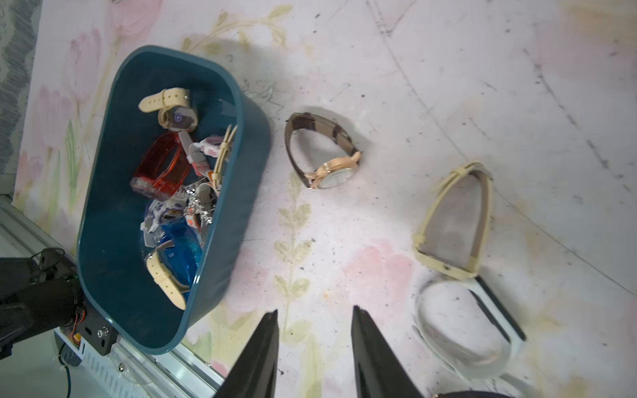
Calculate the distance from pixel [172, 231] to pixel [233, 225]. Measure in centimeters. Tell me briefly. Around 7.2 cm, point to point.
Calculate the distance from pixel [521, 74] to pixel [433, 154]. Measure in centimeters. Tell me briefly. Around 7.6 cm, point to point.
Calculate the distance from pixel [431, 38] to pixel [353, 149]. Measure in centimeters. Tell me briefly. Around 10.4 cm, point to point.
Which of pixel [353, 149] or pixel [172, 231] is the shorter distance from the camera? Tell me briefly. Looks like pixel [353, 149].
I want to know how far pixel [431, 38] is from the camera. Measure in centimeters. Tell me briefly. Depth: 18.6 cm.
What distance separates pixel [433, 154] from the camera? Measure in centimeters. Tell me briefly. 18.7 cm.
